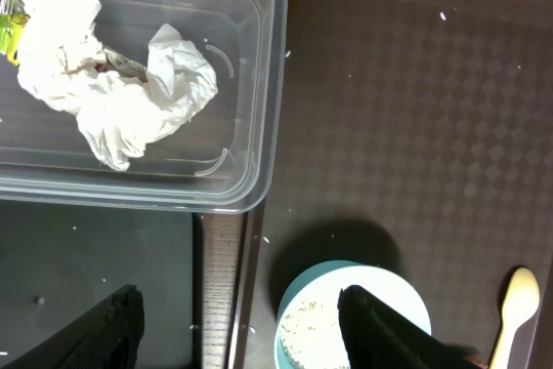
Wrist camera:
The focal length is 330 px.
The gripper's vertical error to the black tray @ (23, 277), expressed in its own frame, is 110 millimeters down.
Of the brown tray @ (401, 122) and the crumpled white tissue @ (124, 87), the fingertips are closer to the crumpled white tissue.
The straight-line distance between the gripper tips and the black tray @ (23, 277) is 245 millimeters.
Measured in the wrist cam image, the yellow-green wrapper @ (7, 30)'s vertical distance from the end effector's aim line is 68 millimeters up.
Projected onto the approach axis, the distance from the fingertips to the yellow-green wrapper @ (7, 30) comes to 168 millimeters.
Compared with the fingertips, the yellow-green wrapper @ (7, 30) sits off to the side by 153 millimeters left.
